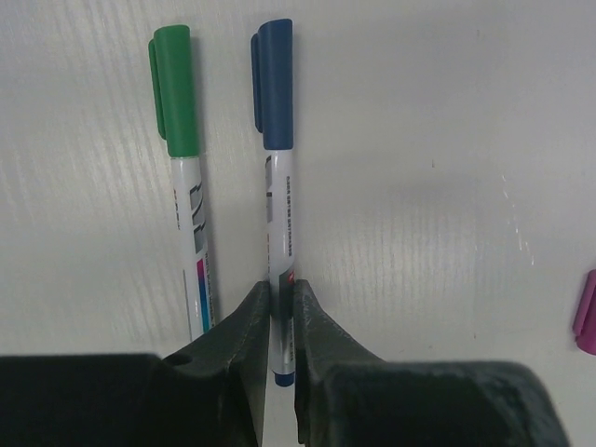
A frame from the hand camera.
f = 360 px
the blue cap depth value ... 121 mm
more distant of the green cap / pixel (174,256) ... pixel (174,256)
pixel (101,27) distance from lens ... 120 mm
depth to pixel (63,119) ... 127 mm
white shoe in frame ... false
